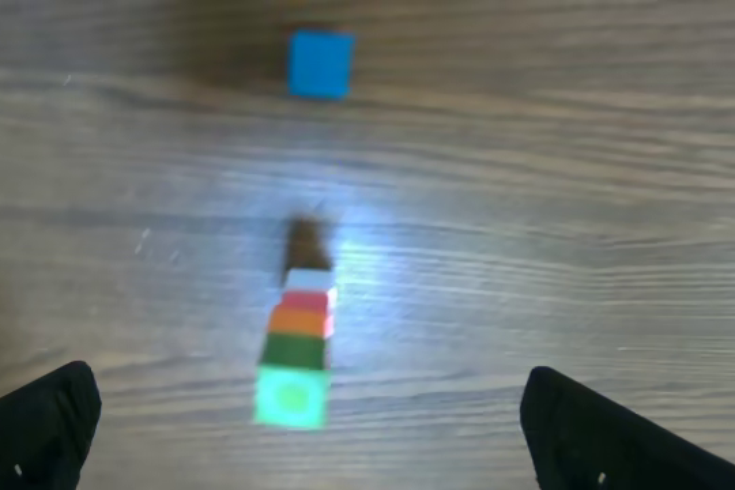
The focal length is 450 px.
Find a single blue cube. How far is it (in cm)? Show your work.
Location: (320, 61)
Endpoints: (317, 96), (322, 31)
Size in pixels = √((322 − 317)² + (96 − 31)²) = 65 px
True size ≈ 2.8 cm
Depth = focal length × true size ÷ size in pixels = 450 × 2.8 ÷ 65 = 19.4 cm
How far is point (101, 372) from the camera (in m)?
0.285
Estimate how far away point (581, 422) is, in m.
0.077
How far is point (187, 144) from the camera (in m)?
0.239
